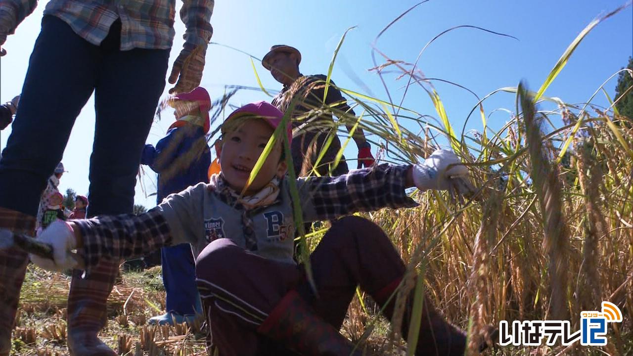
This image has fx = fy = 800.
How far from the camera would you say the plaid jacket near column 225, row 222 is in feet? Roughly is fine.
=> 7 feet.
For the child's scarf near column 247, row 203, is its width over 0.7 feet?
=> no
Quick one: the pink cap near column 264, row 114 or the work glove near column 440, row 172, which is farther out from the camera?
=> I'd go with the pink cap.
I'm wondering whether the rubber boot near column 304, row 330 is less wide than 0.6 feet.
=> yes
Could you tell me whether the work glove near column 440, row 172 would fit into a gap 0.2 feet wide?
=> no
